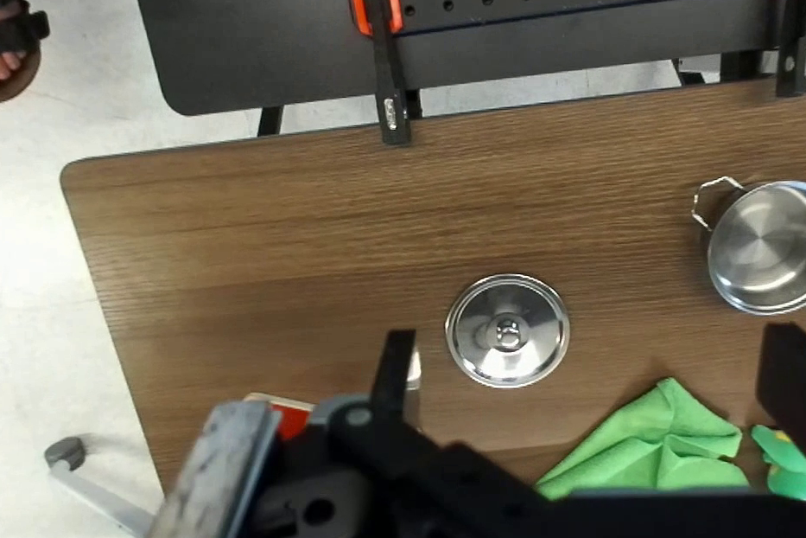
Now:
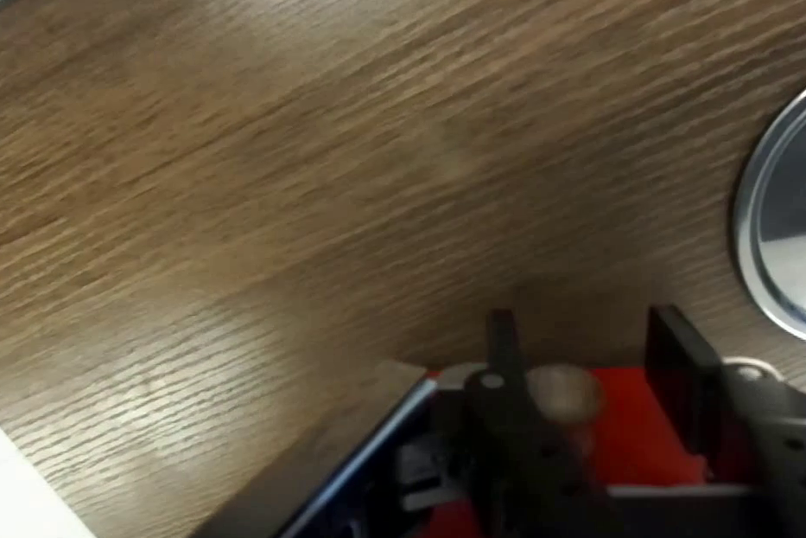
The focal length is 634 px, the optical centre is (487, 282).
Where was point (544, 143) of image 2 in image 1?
[384, 266]
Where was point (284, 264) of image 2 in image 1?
[261, 279]
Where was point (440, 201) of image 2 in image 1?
[336, 275]
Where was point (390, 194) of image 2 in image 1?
[317, 266]
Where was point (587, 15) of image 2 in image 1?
[411, 228]
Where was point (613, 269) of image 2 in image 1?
[399, 323]
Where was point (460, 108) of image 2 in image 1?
[355, 244]
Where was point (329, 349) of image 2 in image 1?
[268, 320]
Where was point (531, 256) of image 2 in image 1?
[367, 307]
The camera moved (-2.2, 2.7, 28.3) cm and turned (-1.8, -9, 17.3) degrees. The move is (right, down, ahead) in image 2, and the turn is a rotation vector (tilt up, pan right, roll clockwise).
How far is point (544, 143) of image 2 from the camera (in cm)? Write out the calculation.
Match in image 1: (384, 266)
Lens distortion: small
Without the rotation = (384, 266) rotated by (1.8, 9, -17.3) degrees = (480, 263)
Disparity in y = 263 − 143 = 120 px
Pixels from centre = 263 − 282 = -19 px
Depth = (focal length × move down − pixels from centre × move ahead) ÷ disparity = (634 × 2.7 − (-19) × 28.3) ÷ 120 = (1711.8 − (-537.7)) ÷ 120 = 2249.5 ÷ 120 = 18.7 cm
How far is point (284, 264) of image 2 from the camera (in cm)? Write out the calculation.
Match in image 1: (261, 279)
Lens distortion: small
Without the rotation = (261, 279) rotated by (1.8, 9, -17.3) degrees = (373, 310)
Disparity in x = 373 − 284 = 89 px
Pixels from centre = 373 − 487 = -114 px
Depth = (focal length × move right − pixels from centre × move ahead) ÷ disparity = (634 × (-2.2) − (-114) × 28.3) ÷ 89 = (-1394.8 − (-3226.2)) ÷ 89 = 1831.4 ÷ 89 = 20.6 cm
